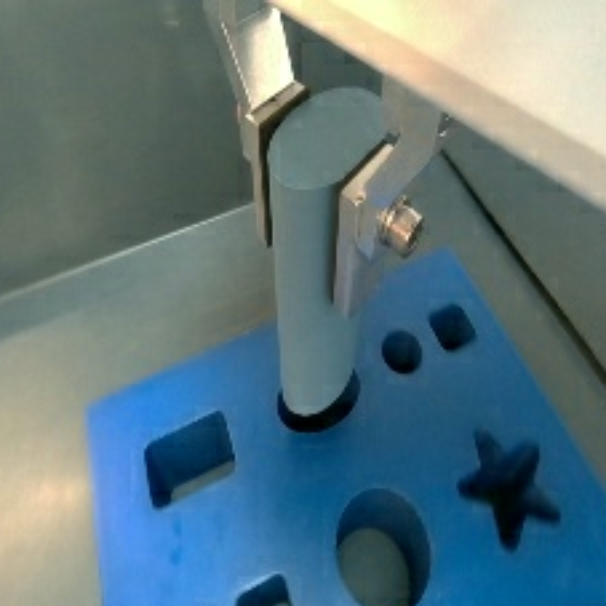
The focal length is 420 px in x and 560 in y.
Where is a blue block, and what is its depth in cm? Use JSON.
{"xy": [188, 572], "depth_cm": 18.5}
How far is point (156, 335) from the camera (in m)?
0.30
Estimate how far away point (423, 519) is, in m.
0.19
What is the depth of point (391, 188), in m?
0.11
